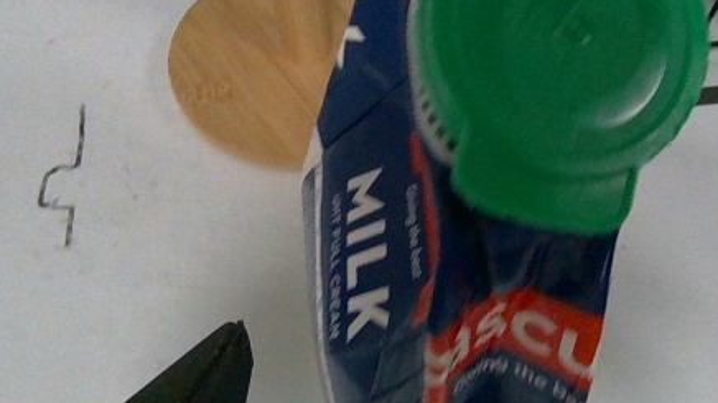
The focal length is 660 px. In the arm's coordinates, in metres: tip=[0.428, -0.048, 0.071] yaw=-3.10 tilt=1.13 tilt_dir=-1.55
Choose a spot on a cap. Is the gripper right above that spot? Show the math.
Cap: pixel (557, 50)
Going straight down, the gripper lands at: (505, 329)
Gap right in the picture ≈ -0.003 m
Gap up in the picture ≈ 0.005 m
Picture right, in the arm's axes = (cos(yaw), sin(yaw)) = (cos(-3.10), sin(-3.10)) = (-0.999, -0.042)
Picture up, in the arm's axes = (-sin(yaw), cos(yaw)) = (0.042, -0.999)
Move = gap right × picture right + gap up × picture up = -0.003 × (-0.999, -0.042) + 0.005 × (0.042, -0.999) = (0.003, -0.005) m
New position = tip + move = (0.428, -0.048) + (0.003, -0.005) = (0.431, -0.053) m
Length of the move = √(0.003² + (-0.005)²) = 0.006 m
Lined up (within 0.02 m)? 0.006 < 0.02, so yes
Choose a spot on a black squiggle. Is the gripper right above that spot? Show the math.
Black squiggle: pixel (79, 143)
Going straight down, the gripper lands at: (505, 329)
Gap right in the picture ≈ -0.162 m
Gap up in the picture ≈ 0.140 m
Picture right, in the arm's axes = (cos(yaw), sin(yaw)) = (cos(-3.10), sin(-3.10)) = (-0.999, -0.042)
Picture up, in the arm's axes = (-sin(yaw), cos(yaw)) = (0.042, -0.999)
Move = gap right × picture right + gap up × picture up = -0.162 × (-0.999, -0.042) + 0.140 × (0.042, -0.999) = (0.168, -0.133) m
New position = tip + move = (0.428, -0.048) + (0.168, -0.133) = (0.596, -0.181) m
Length of the move = √(0.168² + (-0.133)²) = 0.214 m
Lined up (within 0.02 m)? 0.214 ≥ 0.02, so no
